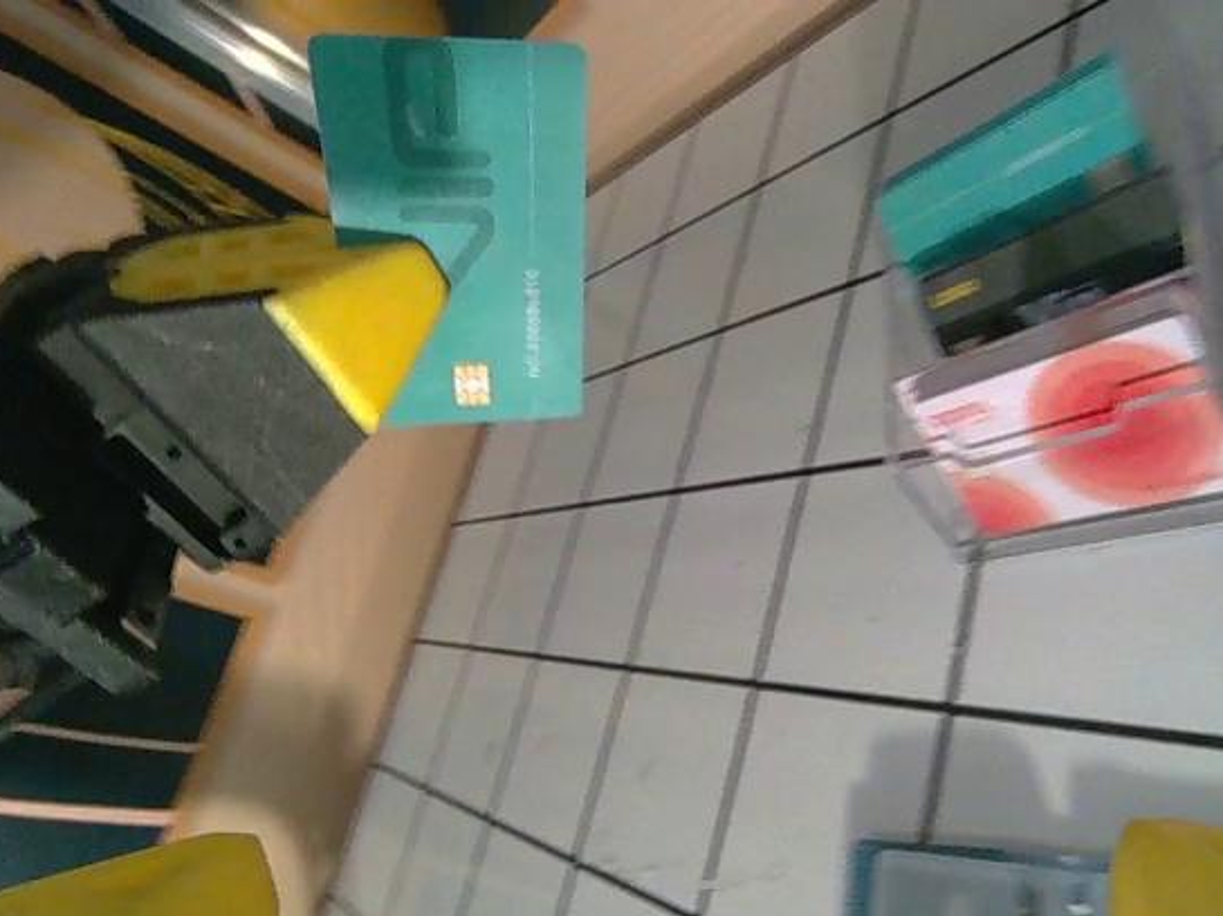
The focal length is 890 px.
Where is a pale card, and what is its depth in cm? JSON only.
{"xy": [1093, 427], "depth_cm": 25.6}
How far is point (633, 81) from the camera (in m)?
0.668
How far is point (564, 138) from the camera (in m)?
0.185
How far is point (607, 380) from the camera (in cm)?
60.6
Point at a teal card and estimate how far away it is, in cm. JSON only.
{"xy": [454, 227], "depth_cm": 19.2}
